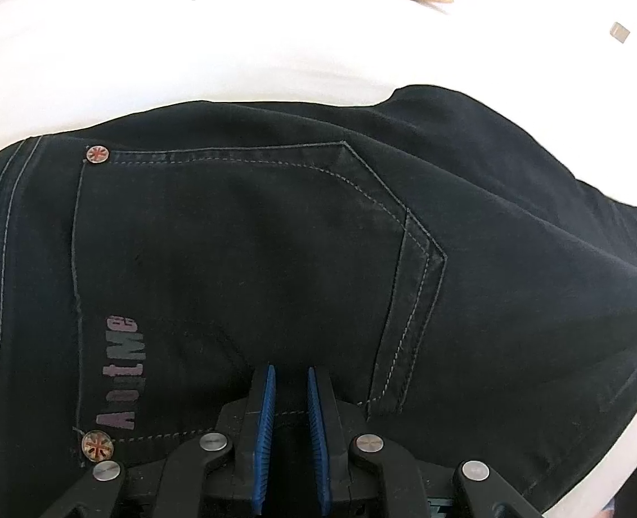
**Question:** i need the depth for point 233,173
1) 18.4 inches
2) 5.8 inches
3) 10.4 inches
4) 32.7 inches
**Answer:** 2

**Question:** distance from camera to point 174,392?
1) 7.5 inches
2) 2.5 inches
3) 1.4 inches
4) 4.3 inches
**Answer:** 4

**Question:** I need to know which of point 158,254 and point 445,277 is farther from the camera.
1) point 445,277
2) point 158,254
**Answer:** 1

**Question:** What's the range from the camera to point 470,353?
1) 2.6 inches
2) 11.6 inches
3) 24.4 inches
4) 5.5 inches
**Answer:** 4

**Question:** Less than 9 inches from the camera: is that where point 229,136 is?
1) Yes
2) No
**Answer:** 1

**Question:** distance from camera to point 472,348?
1) 29.4 inches
2) 16.8 inches
3) 9.6 inches
4) 5.5 inches
**Answer:** 4

